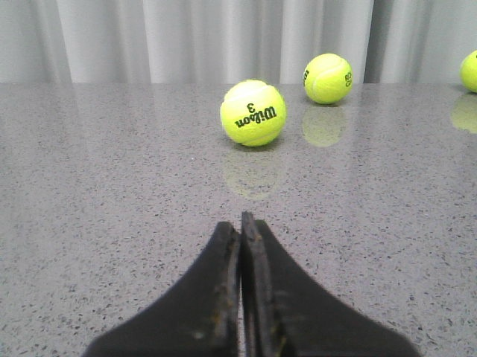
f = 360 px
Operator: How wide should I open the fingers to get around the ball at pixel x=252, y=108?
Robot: Around 6.4 centimeters
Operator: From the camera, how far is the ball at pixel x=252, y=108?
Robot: Around 34.9 centimeters
